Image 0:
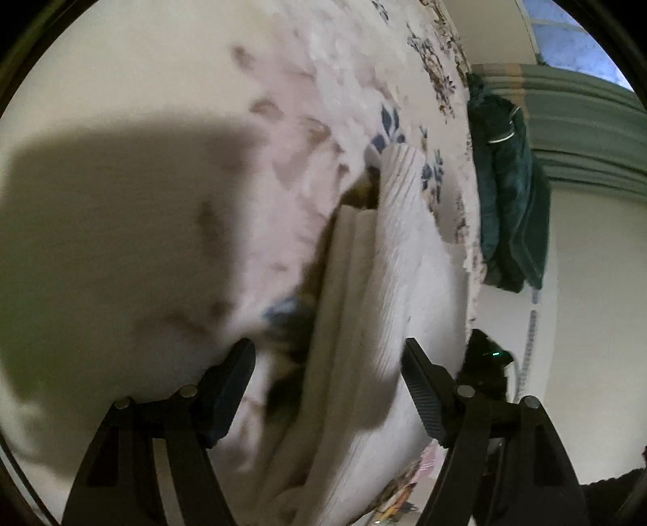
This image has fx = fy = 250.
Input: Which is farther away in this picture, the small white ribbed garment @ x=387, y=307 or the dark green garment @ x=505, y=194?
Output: the dark green garment
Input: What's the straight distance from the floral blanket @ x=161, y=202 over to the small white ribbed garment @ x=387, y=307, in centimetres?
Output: 9.7 cm
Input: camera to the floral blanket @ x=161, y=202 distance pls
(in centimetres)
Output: 6.2 cm
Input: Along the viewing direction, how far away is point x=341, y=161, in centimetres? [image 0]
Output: 12.6 cm
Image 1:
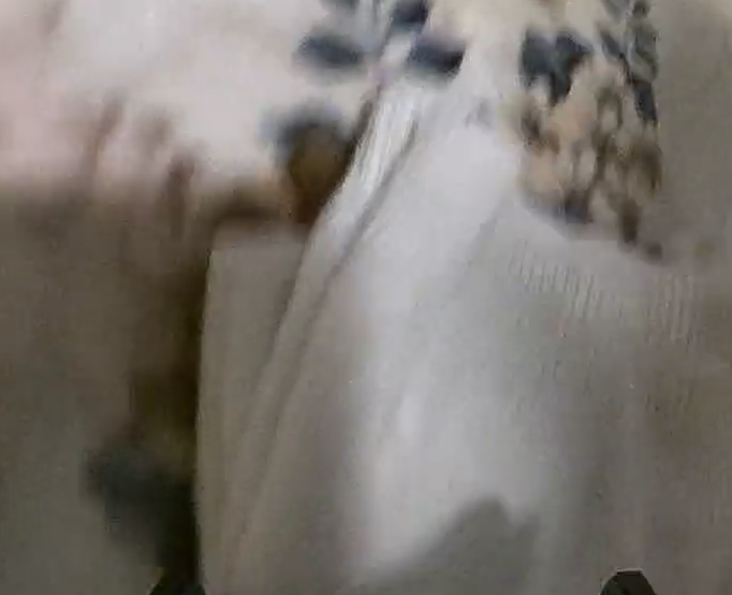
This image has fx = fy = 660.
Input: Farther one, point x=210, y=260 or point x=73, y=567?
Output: point x=210, y=260
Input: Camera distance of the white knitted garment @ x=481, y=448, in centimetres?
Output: 18.6 cm
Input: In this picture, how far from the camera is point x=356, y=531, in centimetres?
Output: 16.2 cm
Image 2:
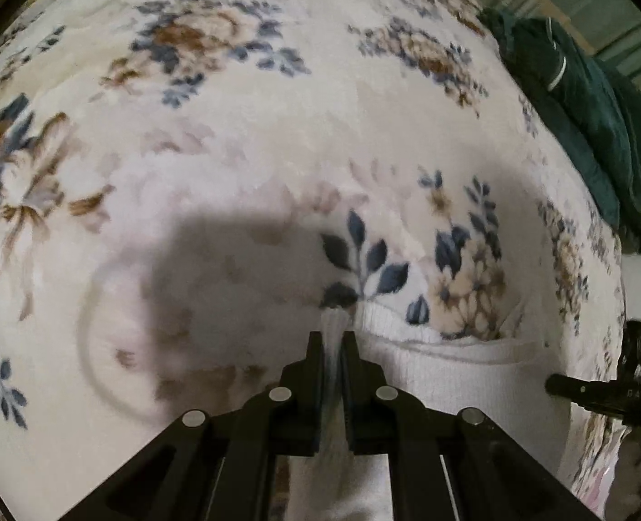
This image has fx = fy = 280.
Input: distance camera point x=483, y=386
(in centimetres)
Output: 16.7 cm
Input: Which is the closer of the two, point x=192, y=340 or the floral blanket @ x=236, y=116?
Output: point x=192, y=340
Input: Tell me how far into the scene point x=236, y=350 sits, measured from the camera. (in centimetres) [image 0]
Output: 8.7 cm
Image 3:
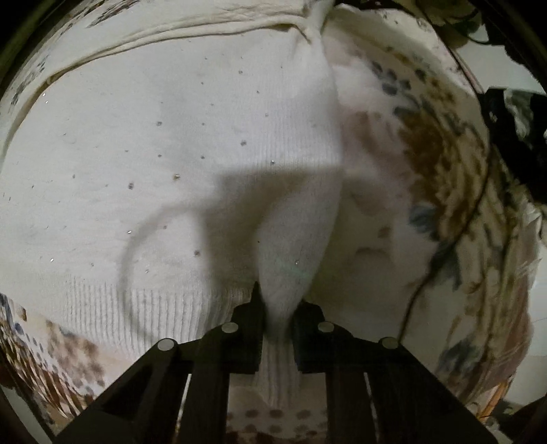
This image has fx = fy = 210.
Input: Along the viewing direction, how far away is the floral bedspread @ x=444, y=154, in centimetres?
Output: 15.5 cm
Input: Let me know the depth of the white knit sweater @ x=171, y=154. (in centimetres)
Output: 11.3 cm
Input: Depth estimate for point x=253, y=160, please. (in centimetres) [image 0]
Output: 8.4 cm
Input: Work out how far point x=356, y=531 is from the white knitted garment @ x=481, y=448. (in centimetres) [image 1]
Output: 4.6 cm
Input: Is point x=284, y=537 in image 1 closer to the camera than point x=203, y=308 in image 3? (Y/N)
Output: N
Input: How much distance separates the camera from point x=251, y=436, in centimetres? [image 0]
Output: 9.7 cm
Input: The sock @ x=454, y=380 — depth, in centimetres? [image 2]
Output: 16.0 cm
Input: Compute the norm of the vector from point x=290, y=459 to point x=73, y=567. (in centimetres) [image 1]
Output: 6.1 cm
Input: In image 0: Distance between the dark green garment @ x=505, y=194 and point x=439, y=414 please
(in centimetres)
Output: 86.4 cm
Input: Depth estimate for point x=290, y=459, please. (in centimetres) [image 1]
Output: 16.0 cm
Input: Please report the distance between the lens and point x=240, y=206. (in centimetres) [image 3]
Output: 11.7 cm
